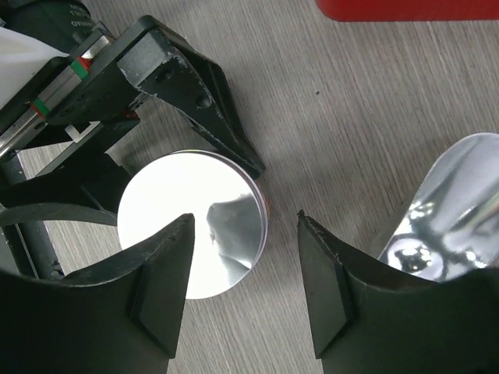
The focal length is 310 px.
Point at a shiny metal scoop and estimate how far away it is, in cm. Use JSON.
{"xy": [444, 238], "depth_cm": 17.2}
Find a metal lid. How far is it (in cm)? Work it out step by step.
Pixel: (201, 183)
Opposite edges: (138, 174), (254, 264)
Apparent size = √((254 − 138)² + (264 − 174)²) = 147 px
Physical size ≈ 8.0 cm
Distance = focal length × physical size / apparent size = 310 × 8.0 / 147 = 16.9 cm
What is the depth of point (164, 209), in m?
0.167
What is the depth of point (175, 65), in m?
0.117
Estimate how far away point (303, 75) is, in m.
0.213
